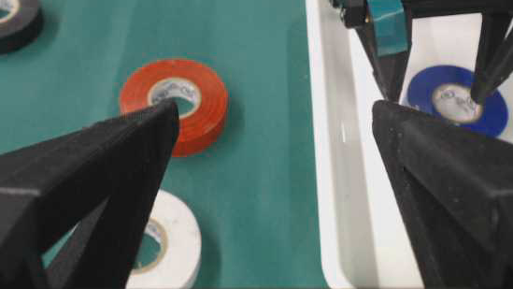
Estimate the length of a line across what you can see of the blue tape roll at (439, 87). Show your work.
True size ≈ 7.2 cm
Opposite edges: (413, 78), (507, 114)
Size in pixels = sqrt((507 - 413)^2 + (114 - 78)^2) = 101 px
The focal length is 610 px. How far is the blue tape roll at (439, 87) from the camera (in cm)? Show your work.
Distance = focal length * true size / size in pixels = 610 * 7.2 / 101 = 43.5 cm
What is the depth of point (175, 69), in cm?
43.2
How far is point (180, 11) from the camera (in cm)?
49.3
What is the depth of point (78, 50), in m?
0.455
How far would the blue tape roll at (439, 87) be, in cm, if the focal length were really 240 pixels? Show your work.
Distance = focal length * true size / size in pixels = 240 * 7.2 / 101 = 17.1 cm
